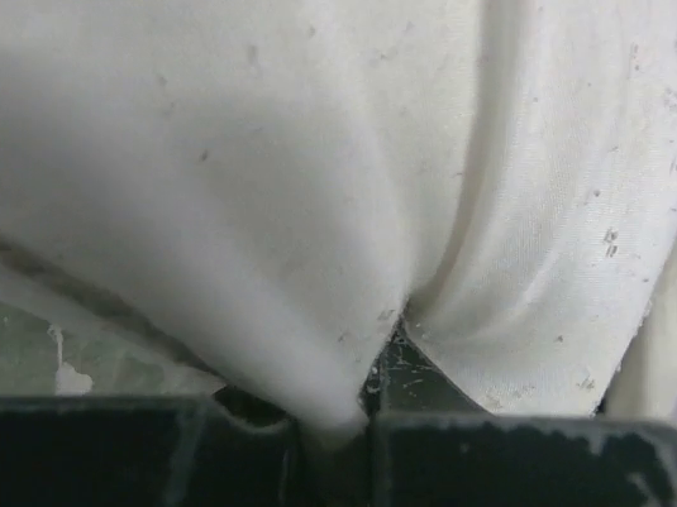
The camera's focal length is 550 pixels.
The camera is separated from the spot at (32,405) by four centimetres.
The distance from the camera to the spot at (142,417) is four centimetres.
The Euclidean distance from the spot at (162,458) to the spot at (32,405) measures one centimetre.
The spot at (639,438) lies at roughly three centimetres from the camera.
